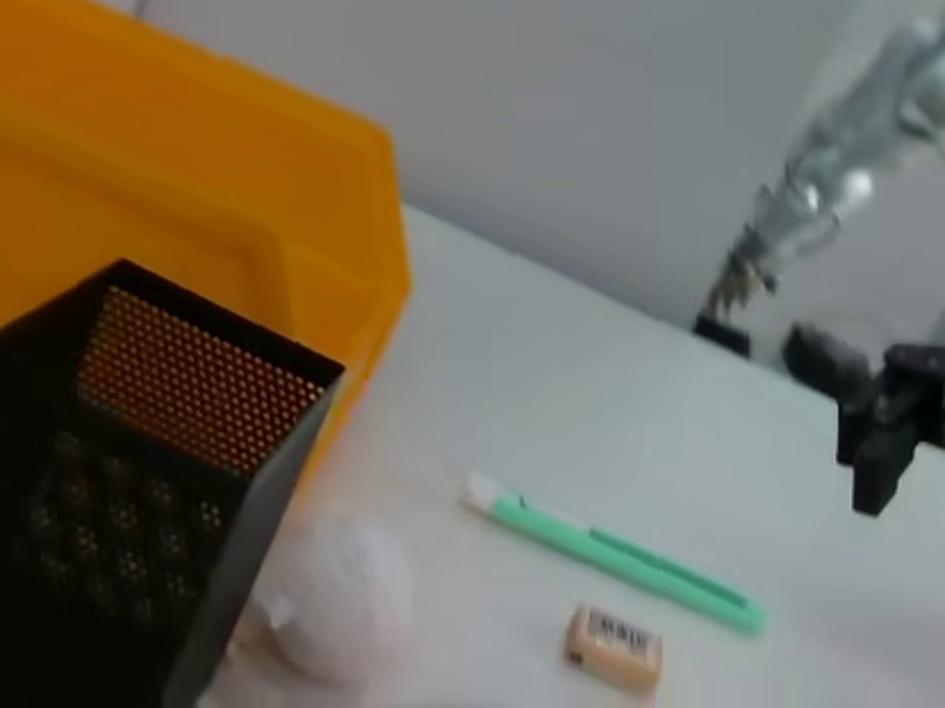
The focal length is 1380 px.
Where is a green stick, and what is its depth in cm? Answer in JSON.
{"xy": [618, 563], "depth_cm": 54.6}
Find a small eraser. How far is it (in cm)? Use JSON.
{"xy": [613, 645], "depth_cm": 48.3}
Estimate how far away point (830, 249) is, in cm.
249.6
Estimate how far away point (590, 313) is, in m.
0.799
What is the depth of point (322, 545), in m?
0.423
